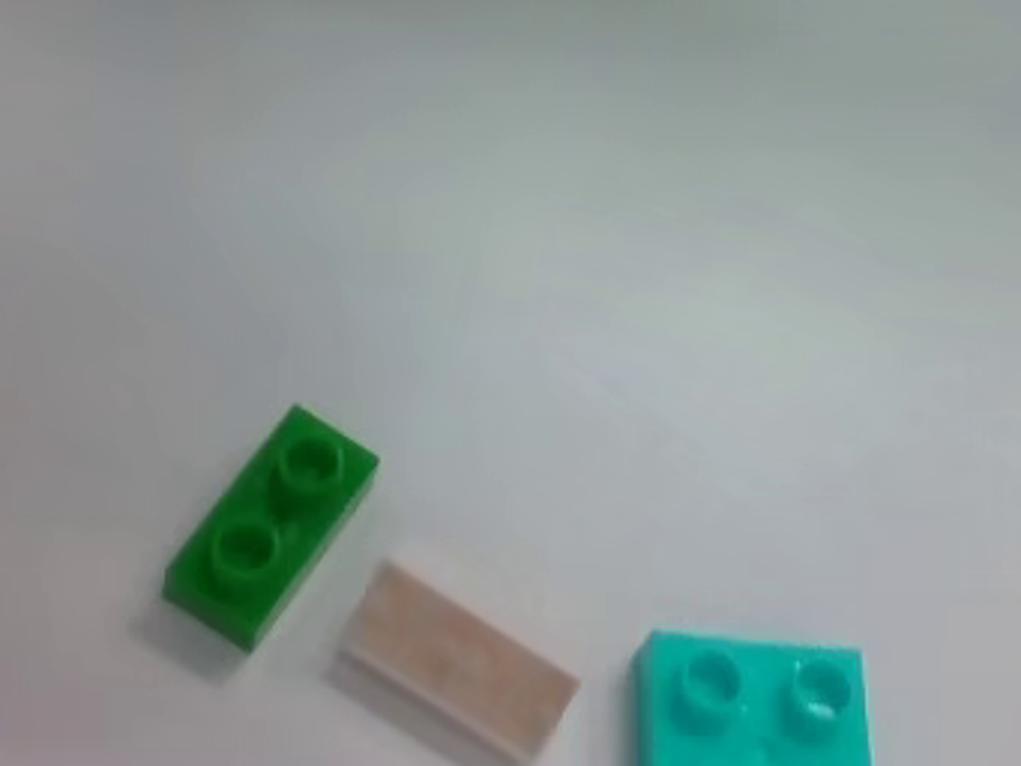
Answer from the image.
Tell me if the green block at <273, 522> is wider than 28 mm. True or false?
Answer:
false
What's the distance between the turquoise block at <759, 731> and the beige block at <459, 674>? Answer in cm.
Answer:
roughly 4.2 cm
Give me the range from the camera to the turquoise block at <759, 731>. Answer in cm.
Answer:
roughly 24.9 cm
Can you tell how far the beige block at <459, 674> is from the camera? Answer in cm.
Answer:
roughly 24.6 cm
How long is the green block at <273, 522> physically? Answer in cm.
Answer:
roughly 3.1 cm
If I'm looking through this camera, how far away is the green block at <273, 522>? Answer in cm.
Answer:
roughly 25.3 cm
